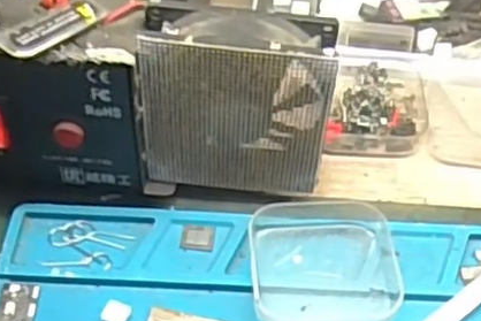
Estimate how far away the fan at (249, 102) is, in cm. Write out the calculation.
Edges: (136, 85), (336, 85)
Actual size ≈ 8.9 cm
Apparent size = 336 − 136 = 200 px
Focal length ≈ 740 px
Distance = focal length × actual size ÷ apparent size = 740 × 8.9 ÷ 200 = 32.9 cm
